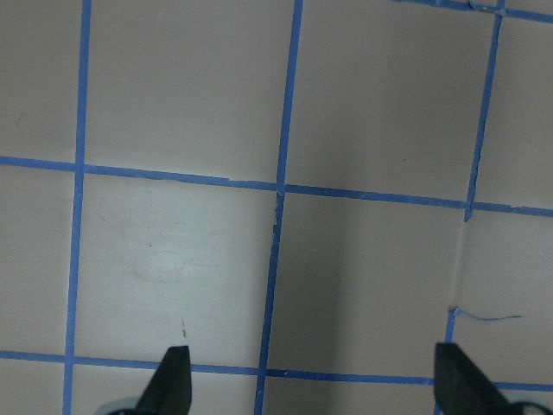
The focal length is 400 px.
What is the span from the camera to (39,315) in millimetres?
490

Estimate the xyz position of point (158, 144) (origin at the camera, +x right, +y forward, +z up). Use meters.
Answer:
(-0.143, 0.476, 0.076)

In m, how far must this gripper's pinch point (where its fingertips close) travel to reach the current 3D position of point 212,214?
0.346

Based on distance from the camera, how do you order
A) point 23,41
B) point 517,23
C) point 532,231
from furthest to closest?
point 532,231 → point 517,23 → point 23,41

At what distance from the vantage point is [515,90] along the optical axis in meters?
0.497

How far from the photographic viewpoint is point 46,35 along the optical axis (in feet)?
1.489

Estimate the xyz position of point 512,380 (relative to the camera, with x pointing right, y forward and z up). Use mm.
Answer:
(318, 543, -234)

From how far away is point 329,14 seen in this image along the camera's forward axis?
18.55 inches

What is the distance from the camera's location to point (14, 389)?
1.635 feet

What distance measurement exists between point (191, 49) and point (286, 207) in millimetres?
217

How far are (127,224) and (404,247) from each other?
0.346 metres

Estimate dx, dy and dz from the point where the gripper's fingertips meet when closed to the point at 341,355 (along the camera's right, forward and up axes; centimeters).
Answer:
(6.9, 36.1, -13.3)

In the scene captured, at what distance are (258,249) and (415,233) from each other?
0.654 feet

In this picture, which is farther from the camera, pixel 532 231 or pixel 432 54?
pixel 532 231

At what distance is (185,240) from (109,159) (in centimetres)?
13.1

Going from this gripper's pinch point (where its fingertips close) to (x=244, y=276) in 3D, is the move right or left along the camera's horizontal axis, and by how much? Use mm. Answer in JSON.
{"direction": "left", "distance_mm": 55}

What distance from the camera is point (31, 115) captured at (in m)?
0.463

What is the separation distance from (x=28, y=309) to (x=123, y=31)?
351 millimetres

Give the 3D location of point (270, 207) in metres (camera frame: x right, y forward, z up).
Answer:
(-0.010, 0.493, 0.001)

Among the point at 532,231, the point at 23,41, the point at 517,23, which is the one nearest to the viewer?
the point at 23,41

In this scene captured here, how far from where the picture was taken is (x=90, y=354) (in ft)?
1.639

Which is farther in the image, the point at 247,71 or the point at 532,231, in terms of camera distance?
the point at 532,231

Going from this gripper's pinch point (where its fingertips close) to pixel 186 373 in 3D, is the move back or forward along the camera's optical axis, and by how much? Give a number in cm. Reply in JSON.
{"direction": "back", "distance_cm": 2.1}

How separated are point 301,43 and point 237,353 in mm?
390

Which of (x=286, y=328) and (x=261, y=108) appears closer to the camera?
(x=261, y=108)

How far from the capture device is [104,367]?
0.503 meters

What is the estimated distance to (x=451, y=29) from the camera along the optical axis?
19.00 inches
